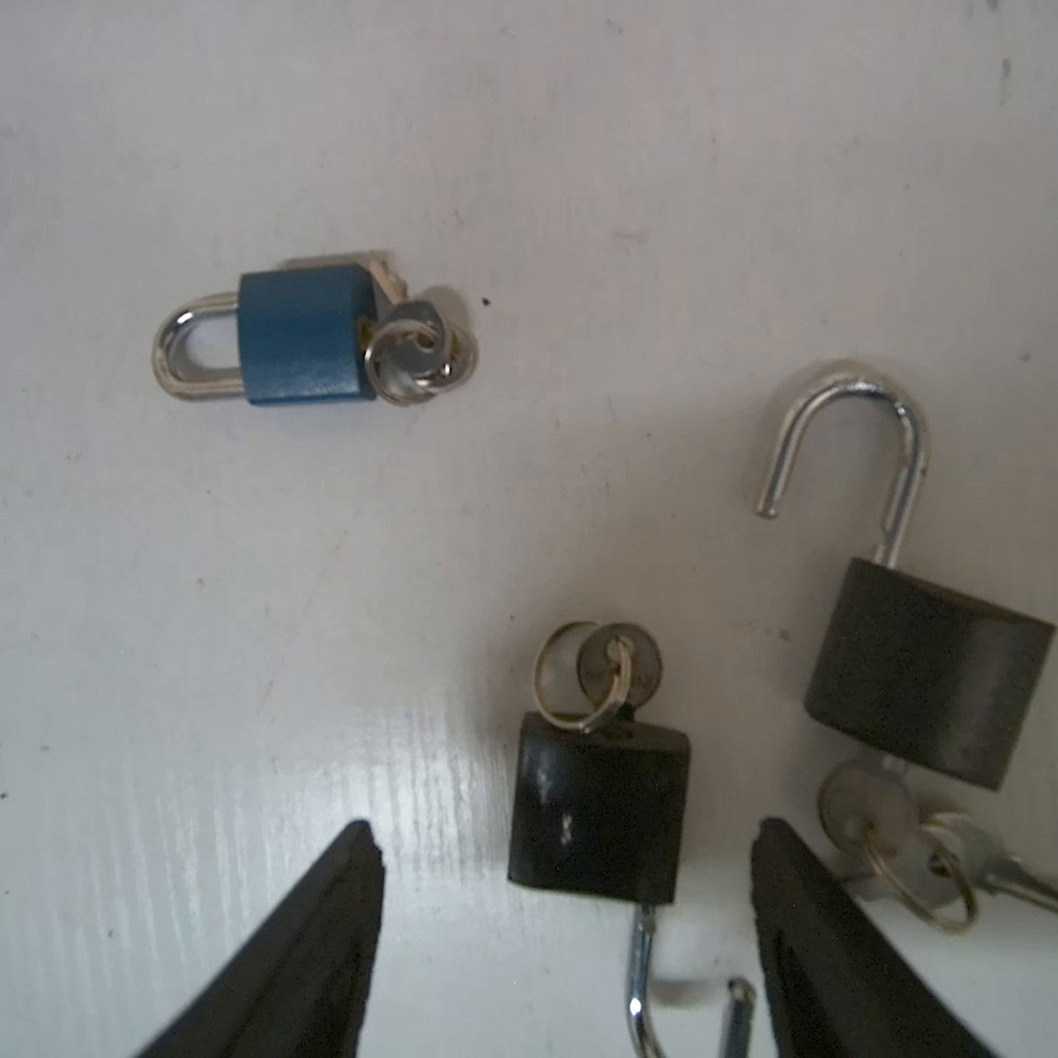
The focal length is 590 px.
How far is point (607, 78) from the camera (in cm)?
11.6
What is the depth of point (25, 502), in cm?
13.2
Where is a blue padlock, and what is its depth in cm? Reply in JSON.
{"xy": [331, 336], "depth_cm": 11.2}
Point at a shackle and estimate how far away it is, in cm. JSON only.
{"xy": [843, 380], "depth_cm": 11.1}
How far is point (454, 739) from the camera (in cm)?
12.3
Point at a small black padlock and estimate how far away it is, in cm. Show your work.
Pixel: (602, 769)
Edges: (519, 752), (688, 769)
Apparent span = √((688 − 519)² + (769 − 752)²) = 170 px
Real span ≈ 3.2 cm
Depth = focal length × real span ÷ apparent span = 590 × 3.2 ÷ 170 = 11.1 cm
